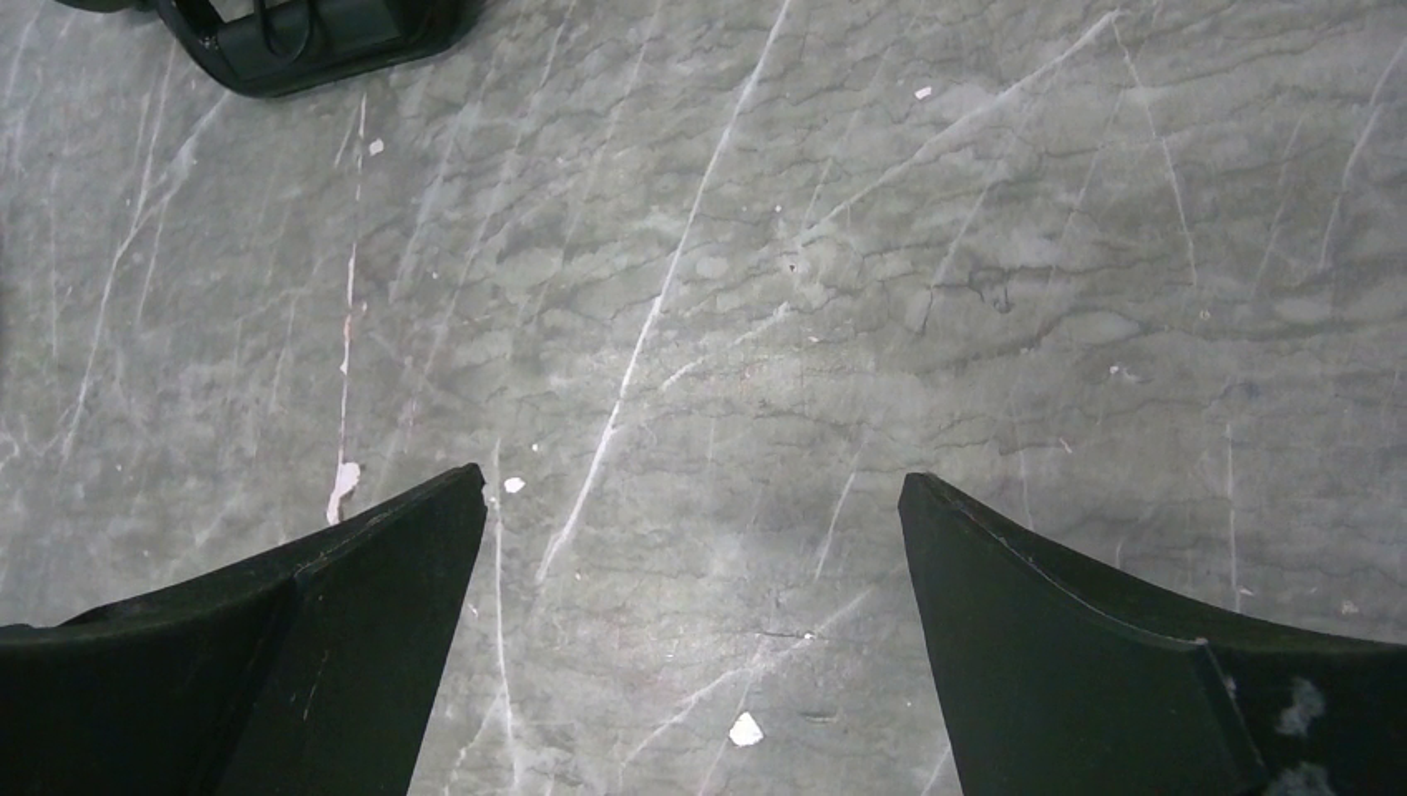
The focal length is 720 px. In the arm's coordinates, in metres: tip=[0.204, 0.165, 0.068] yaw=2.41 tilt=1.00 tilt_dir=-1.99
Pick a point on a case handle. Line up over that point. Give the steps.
Case handle: pixel (314, 42)
Going straight down, the gripper lands at: (788, 473)
Error right in the picture ≈ -0.170 m
Error up in the picture ≈ 0.151 m
Picture right, in the arm's axes = (cos(yaw), sin(yaw)) = (cos(2.41), sin(2.41)) = (-0.744, 0.668)
Picture up, in the arm's axes = (-sin(yaw), cos(yaw)) = (-0.668, -0.744)
Move = error right × picture right + error up × picture up = -0.170 × (-0.744, 0.668) + 0.151 × (-0.668, -0.744) = (0.026, -0.226) m
Goal = tip + move = (0.204, 0.165) + (0.026, -0.226) = (0.230, -0.061) m
Distance to move = √(0.026² + (-0.226)²) = 0.227 m
Already lined up (within 0.02 m)? 0.227 ≥ 0.02, so no
